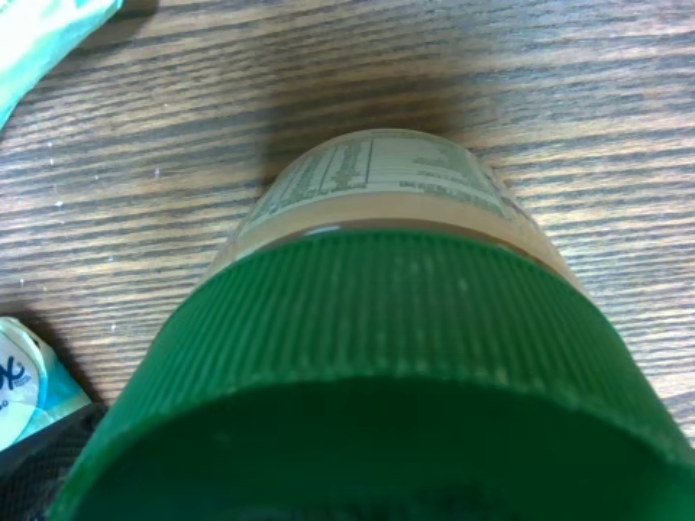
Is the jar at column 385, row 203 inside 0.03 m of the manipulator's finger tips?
no
